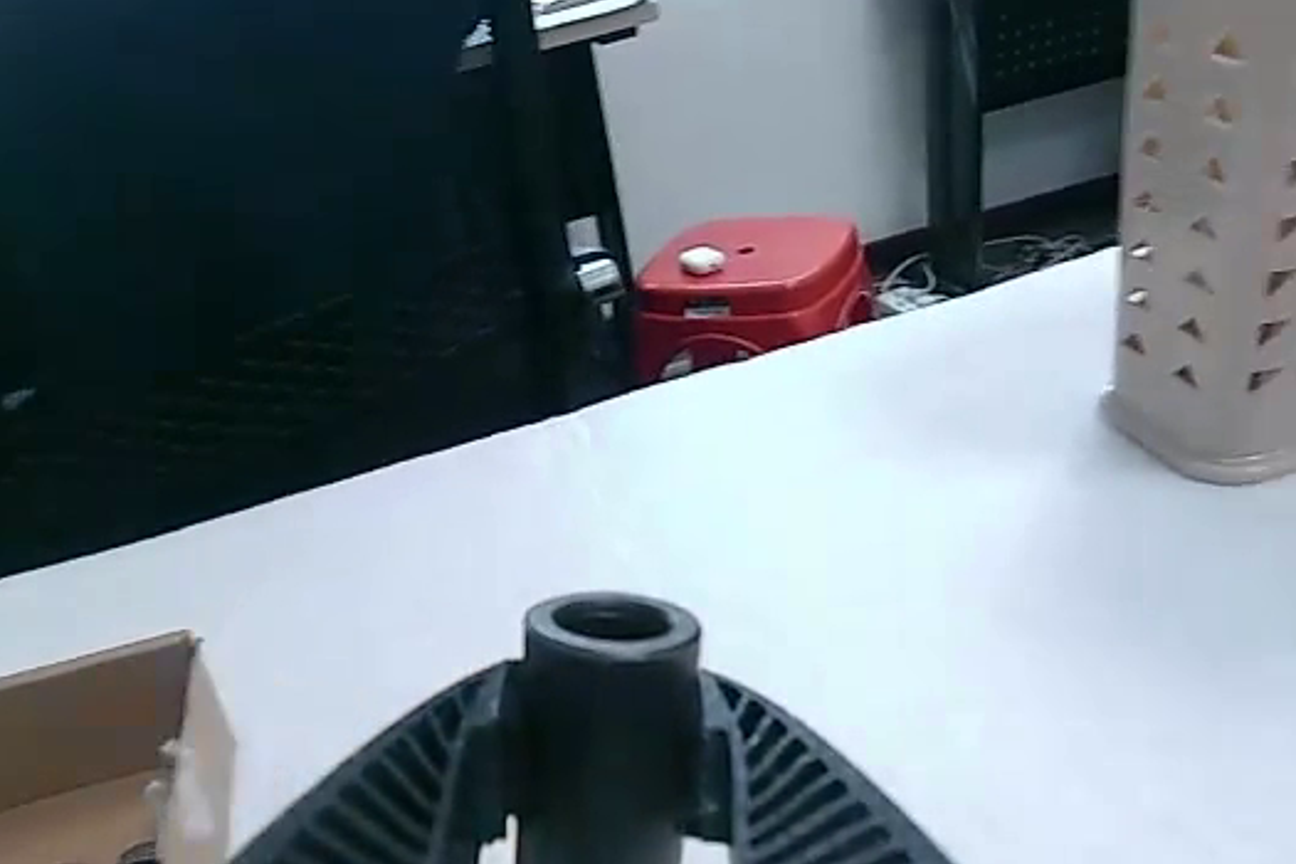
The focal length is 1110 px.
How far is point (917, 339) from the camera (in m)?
0.43
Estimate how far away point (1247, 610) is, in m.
0.27
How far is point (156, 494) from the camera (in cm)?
76.2
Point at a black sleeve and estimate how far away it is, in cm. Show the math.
Pixel: (608, 677)
Endpoints: (511, 765), (697, 787)
Apparent size = √((697 − 511)² + (787 − 765)²) = 187 px
Physical size ≈ 2.1 cm
Distance from the camera = focal length × physical size / apparent size = 1110 × 2.1 / 187 = 12.5 cm
